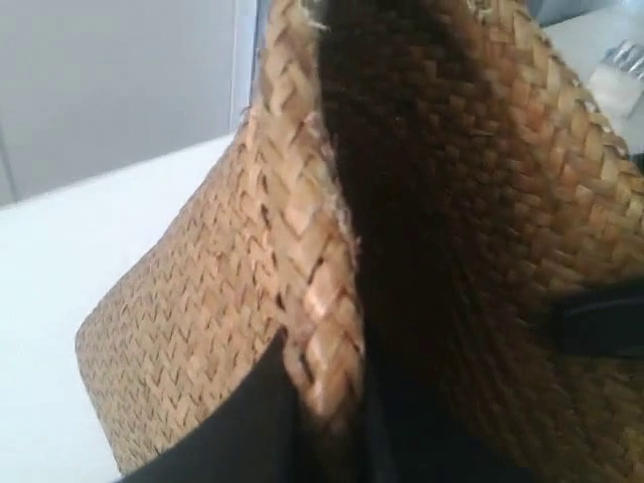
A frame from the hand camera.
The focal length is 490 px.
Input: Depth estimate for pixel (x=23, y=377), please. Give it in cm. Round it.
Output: 47 centimetres.
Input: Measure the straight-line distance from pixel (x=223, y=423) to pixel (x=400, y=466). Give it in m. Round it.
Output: 0.03 metres.
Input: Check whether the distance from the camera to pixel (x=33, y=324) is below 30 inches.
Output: Yes.
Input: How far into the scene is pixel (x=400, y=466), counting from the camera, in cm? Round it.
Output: 6 centimetres.
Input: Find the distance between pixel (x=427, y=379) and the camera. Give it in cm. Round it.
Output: 19 centimetres.
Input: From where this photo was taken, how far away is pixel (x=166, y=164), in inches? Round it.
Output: 32 inches.
